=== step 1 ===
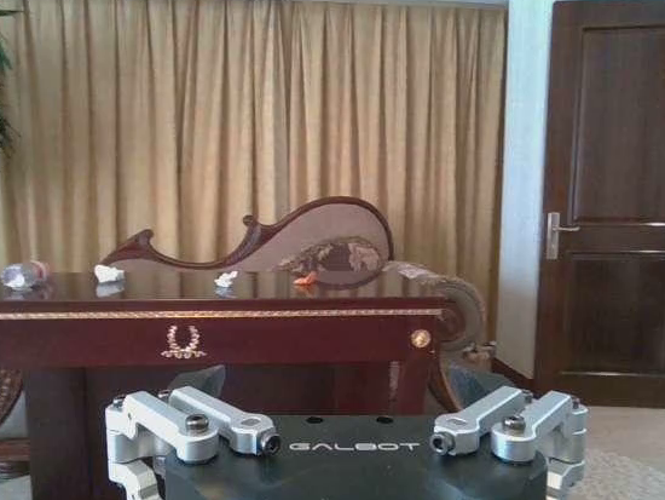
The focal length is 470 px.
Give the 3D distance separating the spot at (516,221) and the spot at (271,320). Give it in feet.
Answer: 7.0 feet
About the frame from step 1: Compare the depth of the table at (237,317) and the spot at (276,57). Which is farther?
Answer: the spot at (276,57)
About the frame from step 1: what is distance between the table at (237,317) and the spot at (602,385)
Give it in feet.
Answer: 7.3 feet
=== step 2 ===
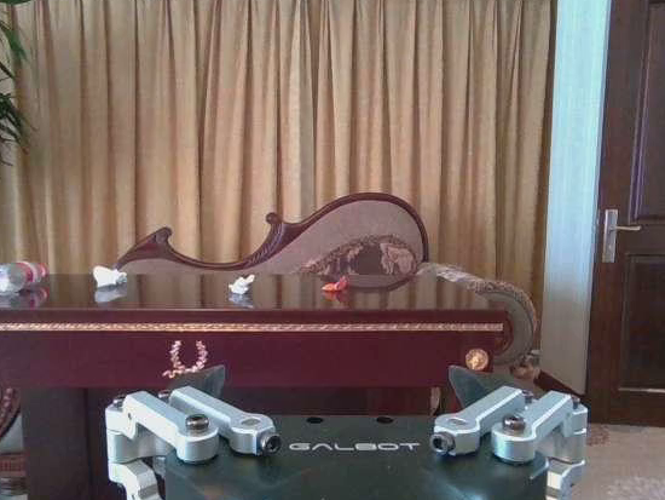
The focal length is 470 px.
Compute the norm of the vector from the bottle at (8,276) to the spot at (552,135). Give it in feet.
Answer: 8.7 feet
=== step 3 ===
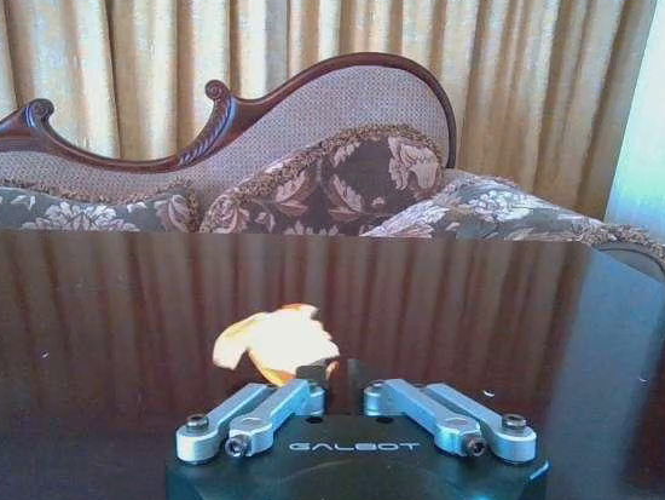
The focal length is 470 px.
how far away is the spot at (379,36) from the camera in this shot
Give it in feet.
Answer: 6.8 feet
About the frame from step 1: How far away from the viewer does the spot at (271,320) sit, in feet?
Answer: 3.5 feet
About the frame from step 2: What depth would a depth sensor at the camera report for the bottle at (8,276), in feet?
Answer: 3.1 feet
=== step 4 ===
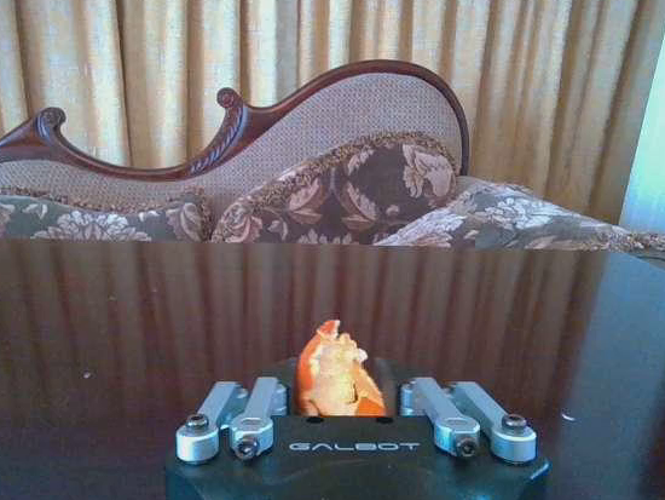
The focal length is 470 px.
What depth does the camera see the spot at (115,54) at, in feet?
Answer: 6.2 feet
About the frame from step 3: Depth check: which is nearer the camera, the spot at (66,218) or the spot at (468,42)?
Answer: the spot at (66,218)
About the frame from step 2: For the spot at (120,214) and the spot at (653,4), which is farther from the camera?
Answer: the spot at (120,214)
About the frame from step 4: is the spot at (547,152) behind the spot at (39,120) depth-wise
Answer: yes
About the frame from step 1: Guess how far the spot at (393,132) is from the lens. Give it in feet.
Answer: 10.7 feet
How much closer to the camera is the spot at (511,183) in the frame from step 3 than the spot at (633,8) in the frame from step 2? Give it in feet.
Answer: 2.4 feet
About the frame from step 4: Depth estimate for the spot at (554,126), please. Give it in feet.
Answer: 7.1 feet
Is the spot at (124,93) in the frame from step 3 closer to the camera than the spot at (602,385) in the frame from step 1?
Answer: yes
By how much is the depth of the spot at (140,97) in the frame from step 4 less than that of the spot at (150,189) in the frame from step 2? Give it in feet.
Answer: 3.0 feet
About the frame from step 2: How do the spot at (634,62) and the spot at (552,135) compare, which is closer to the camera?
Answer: the spot at (634,62)
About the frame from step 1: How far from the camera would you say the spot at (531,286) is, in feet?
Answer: 8.5 feet
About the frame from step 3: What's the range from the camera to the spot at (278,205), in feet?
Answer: 4.5 feet
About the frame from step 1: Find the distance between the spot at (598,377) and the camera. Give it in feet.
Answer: 8.1 feet
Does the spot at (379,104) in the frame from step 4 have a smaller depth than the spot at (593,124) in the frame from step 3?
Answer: yes
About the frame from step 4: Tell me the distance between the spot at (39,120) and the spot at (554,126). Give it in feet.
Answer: 6.8 feet
